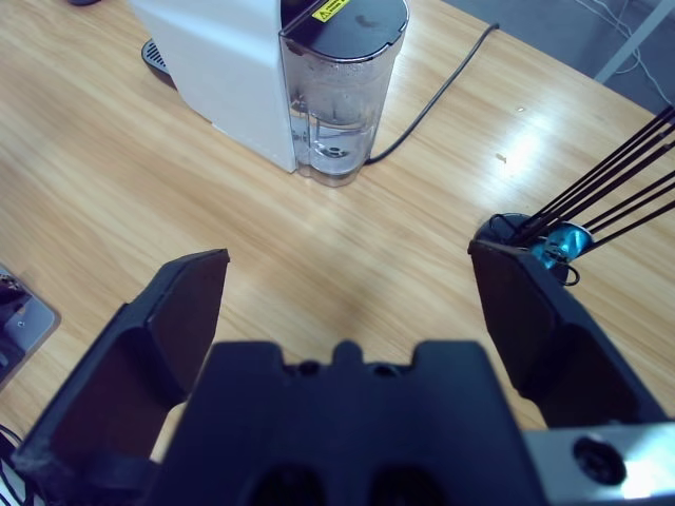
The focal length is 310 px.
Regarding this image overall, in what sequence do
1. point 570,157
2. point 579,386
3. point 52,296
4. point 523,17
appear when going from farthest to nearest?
point 523,17, point 570,157, point 52,296, point 579,386

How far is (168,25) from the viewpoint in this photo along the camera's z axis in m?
0.28

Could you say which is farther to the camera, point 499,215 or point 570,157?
point 570,157

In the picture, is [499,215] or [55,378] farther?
[499,215]

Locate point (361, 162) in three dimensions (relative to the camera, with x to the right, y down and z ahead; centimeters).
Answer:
(1.8, -12.3, 36.8)

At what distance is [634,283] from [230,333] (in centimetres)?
46.8

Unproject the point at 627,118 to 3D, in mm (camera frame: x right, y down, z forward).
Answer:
(419, -223, 455)

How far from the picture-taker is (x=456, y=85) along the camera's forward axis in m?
0.45

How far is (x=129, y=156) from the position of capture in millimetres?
374

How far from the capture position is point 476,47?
47.3cm

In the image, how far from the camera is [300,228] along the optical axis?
0.36m

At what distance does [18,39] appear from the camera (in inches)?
16.73

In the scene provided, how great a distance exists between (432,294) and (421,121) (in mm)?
242

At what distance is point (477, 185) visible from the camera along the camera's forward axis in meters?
0.40

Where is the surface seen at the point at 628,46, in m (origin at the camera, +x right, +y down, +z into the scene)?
(1.146, -0.899, 1.212)

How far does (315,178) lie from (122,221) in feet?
0.72

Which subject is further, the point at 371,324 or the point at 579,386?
the point at 371,324

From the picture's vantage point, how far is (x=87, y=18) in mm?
445

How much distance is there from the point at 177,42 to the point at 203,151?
0.374 ft

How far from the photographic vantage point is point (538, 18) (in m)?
1.75

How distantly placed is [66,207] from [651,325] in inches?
26.82

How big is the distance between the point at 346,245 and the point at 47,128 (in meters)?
0.40

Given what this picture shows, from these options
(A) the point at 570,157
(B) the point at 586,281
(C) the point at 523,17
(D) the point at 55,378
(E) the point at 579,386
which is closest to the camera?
(E) the point at 579,386
